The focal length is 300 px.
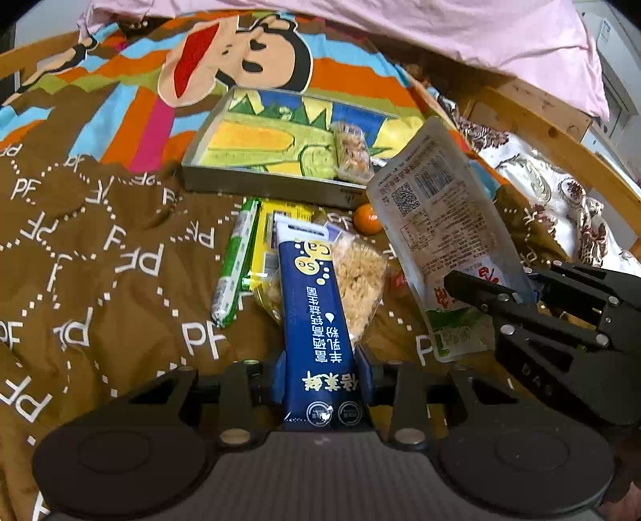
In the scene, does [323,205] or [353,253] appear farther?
[323,205]

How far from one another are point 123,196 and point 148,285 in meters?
0.122

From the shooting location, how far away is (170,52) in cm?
36.1

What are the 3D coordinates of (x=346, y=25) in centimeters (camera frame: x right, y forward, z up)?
(5.9, 53.1, 61.9)

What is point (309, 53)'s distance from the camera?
0.486 m

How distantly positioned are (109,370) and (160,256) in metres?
0.085

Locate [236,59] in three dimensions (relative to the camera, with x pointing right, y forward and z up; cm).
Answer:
(-15.7, 42.0, 40.1)

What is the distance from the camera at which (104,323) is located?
134 mm

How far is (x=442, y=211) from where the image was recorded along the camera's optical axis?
179 mm

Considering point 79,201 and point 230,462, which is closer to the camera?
point 230,462

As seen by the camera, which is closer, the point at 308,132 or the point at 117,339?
the point at 117,339

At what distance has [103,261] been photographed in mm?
166

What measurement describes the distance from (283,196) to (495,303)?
0.240 m

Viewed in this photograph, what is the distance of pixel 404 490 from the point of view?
0.043 metres

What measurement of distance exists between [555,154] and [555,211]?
0.574ft

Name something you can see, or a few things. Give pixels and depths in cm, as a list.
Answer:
- long blue milk-powder packet (317, 305): 15.8 cm
- green stick snack (236, 261): 22.1 cm
- small orange ball (367, 219): 30.6 cm
- yellow packet (264, 239): 24.6 cm
- shallow grey tray (257, 186): 29.7 cm

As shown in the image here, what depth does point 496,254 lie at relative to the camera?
0.503 feet

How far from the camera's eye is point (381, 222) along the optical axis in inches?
9.11
